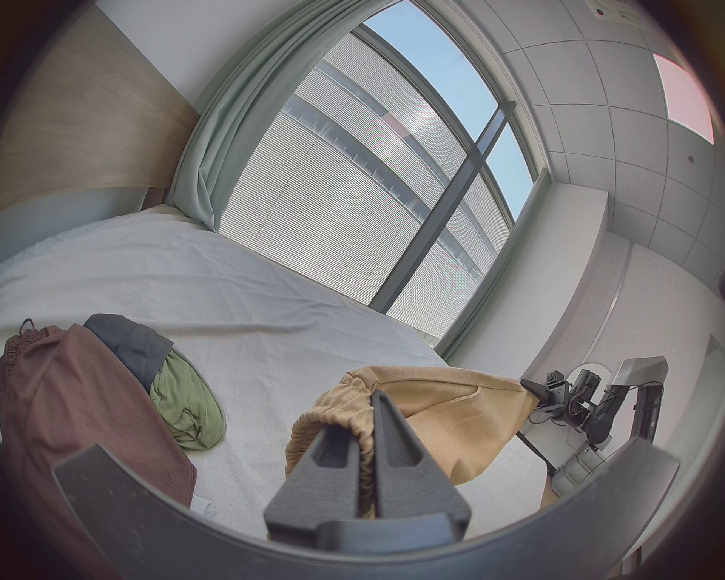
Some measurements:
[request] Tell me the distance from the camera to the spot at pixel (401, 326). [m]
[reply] 1.51m.
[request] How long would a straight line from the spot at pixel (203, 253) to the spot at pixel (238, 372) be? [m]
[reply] 0.54m.
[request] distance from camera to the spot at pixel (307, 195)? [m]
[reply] 1.05m.
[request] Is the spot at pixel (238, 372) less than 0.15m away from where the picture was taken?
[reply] No.
